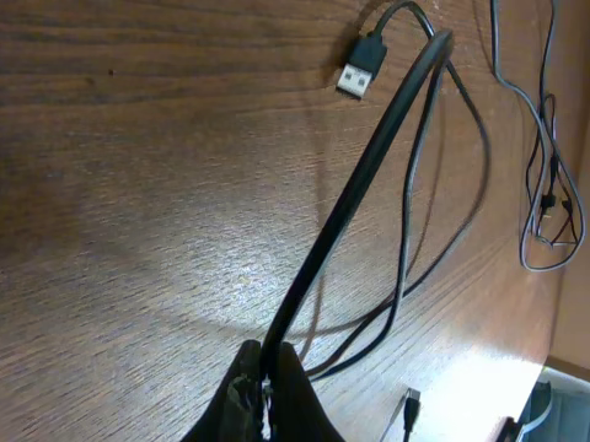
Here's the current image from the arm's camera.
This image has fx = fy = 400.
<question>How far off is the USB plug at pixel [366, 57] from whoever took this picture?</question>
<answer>17.4 centimetres</answer>
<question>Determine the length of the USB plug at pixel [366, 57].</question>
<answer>3.0 centimetres</answer>
